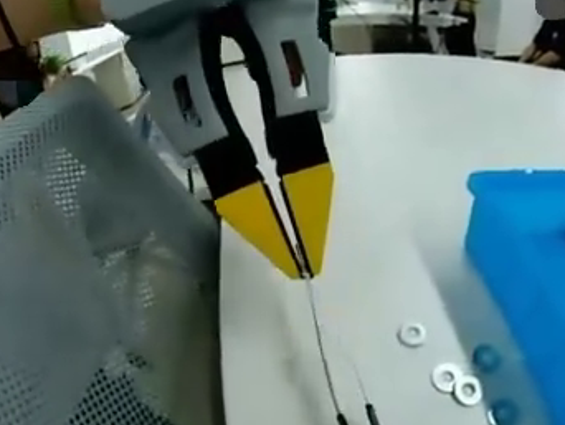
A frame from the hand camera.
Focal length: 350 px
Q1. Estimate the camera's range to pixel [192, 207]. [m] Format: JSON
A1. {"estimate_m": 0.257}

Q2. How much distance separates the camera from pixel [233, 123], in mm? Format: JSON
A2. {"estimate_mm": 144}

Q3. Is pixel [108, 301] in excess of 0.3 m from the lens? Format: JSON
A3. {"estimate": false}

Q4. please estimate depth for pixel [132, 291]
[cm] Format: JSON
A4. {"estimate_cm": 20.1}

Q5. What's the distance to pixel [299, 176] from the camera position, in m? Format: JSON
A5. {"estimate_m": 0.138}

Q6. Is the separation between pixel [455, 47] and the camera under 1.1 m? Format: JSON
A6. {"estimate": false}

